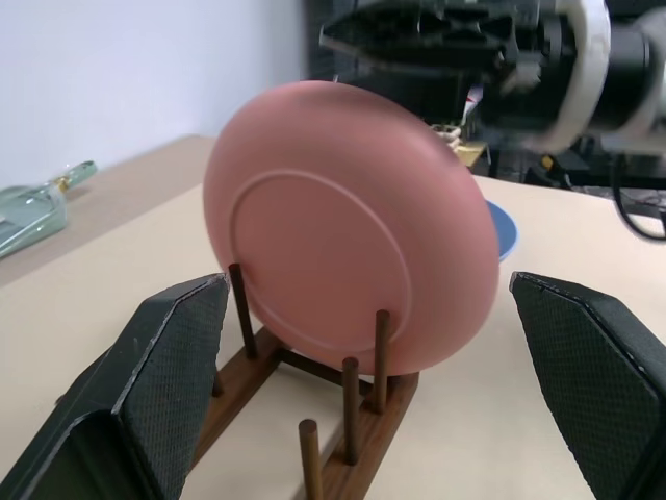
In the comparison between the spot at (305, 201) and the spot at (544, 289), the closer to the camera is the spot at (544, 289).
Comparing how far the spot at (431, 94) and the spot at (194, 346) are from the camera, the farther is the spot at (431, 94).
In the real scene, the spot at (427, 400) and the spot at (264, 346) are separated by 4.7 in, point to point.
The spot at (264, 346) is at a depth of 11.8 in.
In camera coordinates, the spot at (427, 400) has a depth of 11.1 in.
The spot at (275, 315) appears at a camera distance of 10.6 in.
As the crow flies, the spot at (431, 94) to the spot at (544, 289) is 5.2 in.
